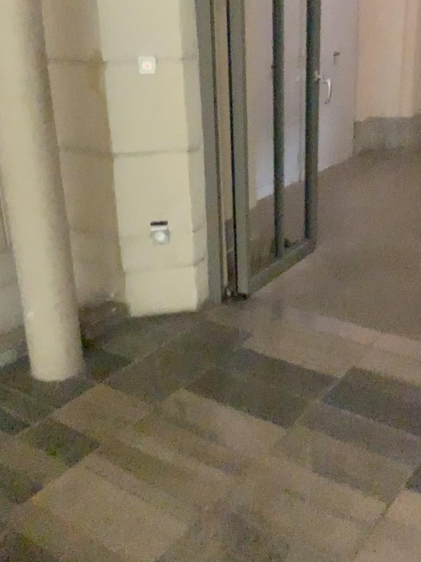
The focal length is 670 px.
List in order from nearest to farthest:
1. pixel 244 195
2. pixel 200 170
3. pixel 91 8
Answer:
pixel 91 8 → pixel 200 170 → pixel 244 195

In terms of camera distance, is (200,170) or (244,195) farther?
(244,195)

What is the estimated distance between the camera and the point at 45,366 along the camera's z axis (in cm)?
279

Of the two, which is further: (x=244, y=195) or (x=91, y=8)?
(x=244, y=195)

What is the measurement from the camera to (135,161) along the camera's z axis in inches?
119

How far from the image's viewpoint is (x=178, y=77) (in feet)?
9.62

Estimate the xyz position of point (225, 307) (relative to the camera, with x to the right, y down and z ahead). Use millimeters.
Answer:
(77, 133, 3416)

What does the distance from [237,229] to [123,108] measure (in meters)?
0.99

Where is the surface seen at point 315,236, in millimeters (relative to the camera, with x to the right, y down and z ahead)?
(685, -294, 4315)

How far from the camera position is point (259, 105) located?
387 cm

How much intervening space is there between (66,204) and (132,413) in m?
1.16

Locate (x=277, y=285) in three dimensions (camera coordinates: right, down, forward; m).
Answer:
(0.37, 0.02, 3.64)

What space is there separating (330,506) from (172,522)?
0.49 meters

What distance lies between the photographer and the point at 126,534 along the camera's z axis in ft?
6.66

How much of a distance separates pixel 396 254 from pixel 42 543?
2.69 meters

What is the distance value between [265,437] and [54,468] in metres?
0.73

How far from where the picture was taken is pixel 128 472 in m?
2.28

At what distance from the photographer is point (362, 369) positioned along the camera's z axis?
2.79 metres

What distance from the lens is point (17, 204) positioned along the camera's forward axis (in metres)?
2.54

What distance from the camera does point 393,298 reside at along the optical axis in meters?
3.43

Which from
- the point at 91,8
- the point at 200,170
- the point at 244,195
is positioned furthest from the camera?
the point at 244,195

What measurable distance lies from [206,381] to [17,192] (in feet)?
3.47
